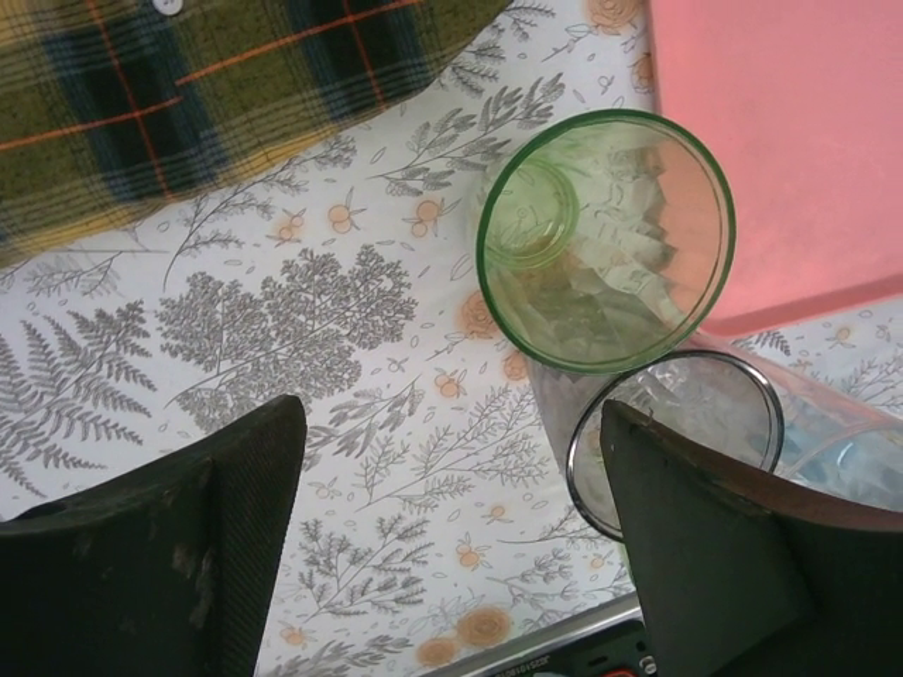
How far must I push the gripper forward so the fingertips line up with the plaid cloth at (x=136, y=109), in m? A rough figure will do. 0.16 meters
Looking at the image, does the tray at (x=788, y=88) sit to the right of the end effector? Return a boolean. true
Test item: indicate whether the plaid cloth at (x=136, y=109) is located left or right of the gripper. left
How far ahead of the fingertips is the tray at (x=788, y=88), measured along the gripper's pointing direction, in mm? 212 millimeters
